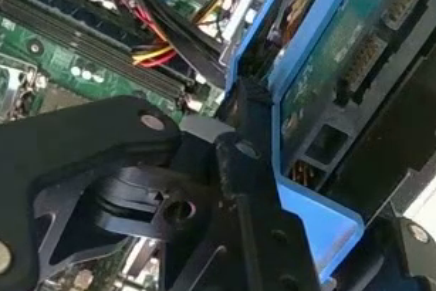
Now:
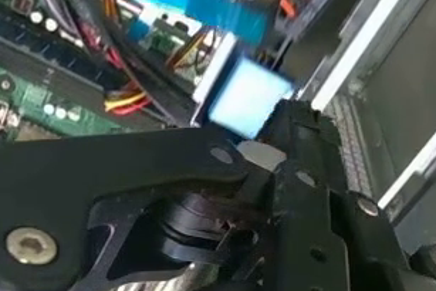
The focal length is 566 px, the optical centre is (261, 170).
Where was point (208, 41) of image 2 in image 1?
[225, 5]
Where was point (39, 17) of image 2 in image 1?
out of view
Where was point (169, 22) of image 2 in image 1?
out of view
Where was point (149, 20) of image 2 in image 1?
out of view
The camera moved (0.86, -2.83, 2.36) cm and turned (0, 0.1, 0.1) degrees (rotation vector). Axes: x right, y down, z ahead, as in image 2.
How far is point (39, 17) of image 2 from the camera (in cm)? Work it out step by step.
Same point in image 1: out of view, so can't triangulate
Depth ~ 32.1 cm
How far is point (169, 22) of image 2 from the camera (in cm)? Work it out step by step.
Same point in image 1: out of view, so can't triangulate
Depth ~ 34.0 cm
